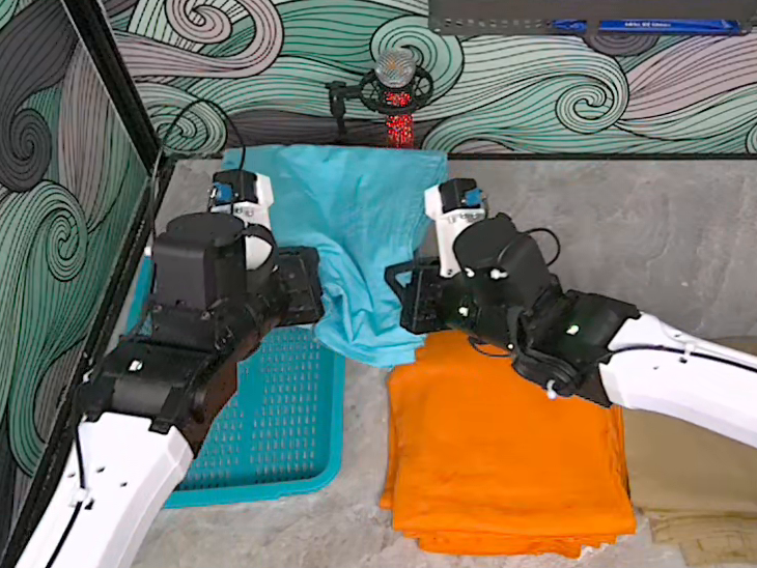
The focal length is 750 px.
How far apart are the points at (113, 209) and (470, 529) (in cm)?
73.8
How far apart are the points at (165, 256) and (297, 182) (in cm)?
34.2
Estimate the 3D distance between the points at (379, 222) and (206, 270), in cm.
29.5
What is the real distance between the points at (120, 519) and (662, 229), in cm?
86.7
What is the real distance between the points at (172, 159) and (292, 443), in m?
0.57
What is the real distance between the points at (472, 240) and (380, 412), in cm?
41.2
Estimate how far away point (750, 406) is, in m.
0.51
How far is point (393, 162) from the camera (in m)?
0.89
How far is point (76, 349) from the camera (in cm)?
105.1
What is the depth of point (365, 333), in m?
0.79
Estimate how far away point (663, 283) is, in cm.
108.5
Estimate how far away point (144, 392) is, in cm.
50.4
